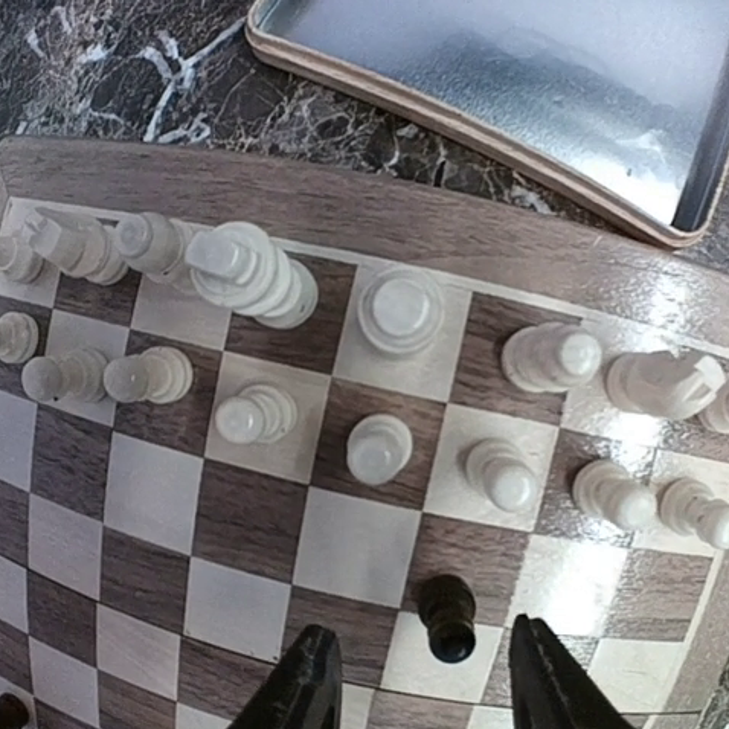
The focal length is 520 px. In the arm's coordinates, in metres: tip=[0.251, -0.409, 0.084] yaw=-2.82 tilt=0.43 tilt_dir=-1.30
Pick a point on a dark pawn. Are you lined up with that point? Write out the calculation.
Dark pawn: pixel (446, 603)
Where the gripper would land: (422, 569)
Gap right in the picture ≈ 0.005 m
Gap up in the picture ≈ -0.004 m
Picture right, in the arm's axes = (cos(yaw), sin(yaw)) = (cos(-2.82), sin(-2.82)) = (-0.949, -0.316)
Picture up, in the arm's axes = (-sin(yaw), cos(yaw)) = (0.316, -0.949)
Move = gap right * picture right + gap up * picture up = 0.005 * (-0.949, -0.316) + (-0.004) * (0.316, -0.949) = (-0.006, 0.002) m
New position = tip + move = (0.251, -0.409) + (-0.006, 0.002) = (0.245, -0.407) m
Distance to move = sqrt((-0.006)^2 + 0.002^2) = 0.006 m
Lined up (within 0.02 m)? 0.006 < 0.02, so yes
